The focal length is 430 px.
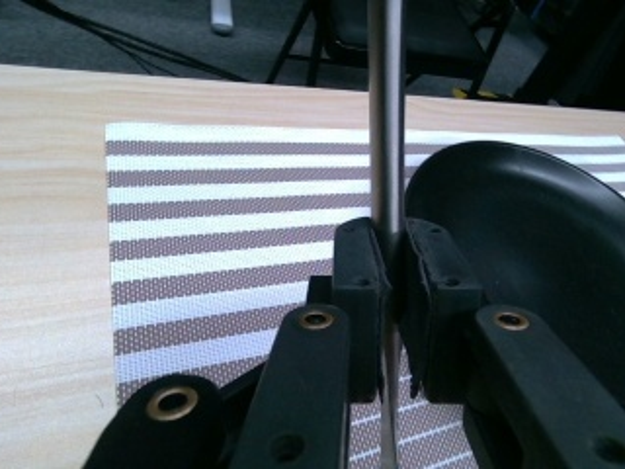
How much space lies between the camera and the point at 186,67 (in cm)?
132.4

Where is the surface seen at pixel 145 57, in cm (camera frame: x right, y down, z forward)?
(-49.2, -52.6, 130.9)

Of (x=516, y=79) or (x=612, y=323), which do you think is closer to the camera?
(x=612, y=323)

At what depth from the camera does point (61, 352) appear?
174mm

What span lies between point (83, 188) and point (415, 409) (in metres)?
0.192

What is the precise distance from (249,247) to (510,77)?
1.910 m

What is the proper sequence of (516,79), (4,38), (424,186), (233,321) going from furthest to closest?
1. (516,79)
2. (4,38)
3. (424,186)
4. (233,321)

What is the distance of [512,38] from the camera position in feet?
6.549

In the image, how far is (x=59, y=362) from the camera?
171mm

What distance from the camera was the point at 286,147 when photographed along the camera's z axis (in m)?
0.271

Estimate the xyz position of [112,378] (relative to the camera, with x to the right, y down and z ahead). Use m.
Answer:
(-0.077, 0.056, 0.171)

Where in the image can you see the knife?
(387,118)

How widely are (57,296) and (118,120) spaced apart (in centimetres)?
11.3

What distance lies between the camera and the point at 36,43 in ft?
4.070

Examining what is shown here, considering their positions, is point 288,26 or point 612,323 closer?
point 612,323

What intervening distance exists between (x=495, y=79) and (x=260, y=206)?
5.899 feet

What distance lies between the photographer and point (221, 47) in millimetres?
1419

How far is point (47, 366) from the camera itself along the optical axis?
0.557ft
